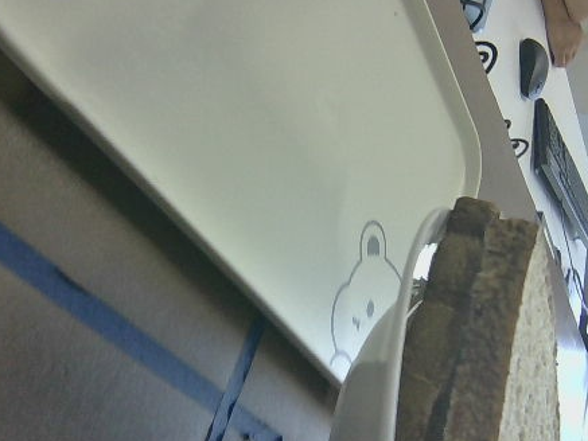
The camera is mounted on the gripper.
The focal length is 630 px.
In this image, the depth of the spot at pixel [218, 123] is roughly 10.7 inches.
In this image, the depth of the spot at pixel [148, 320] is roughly 9.6 inches.
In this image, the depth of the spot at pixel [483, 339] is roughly 7.1 inches.
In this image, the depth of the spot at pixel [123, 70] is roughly 9.1 inches.
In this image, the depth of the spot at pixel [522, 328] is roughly 7.5 inches.
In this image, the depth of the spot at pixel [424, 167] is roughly 17.7 inches.
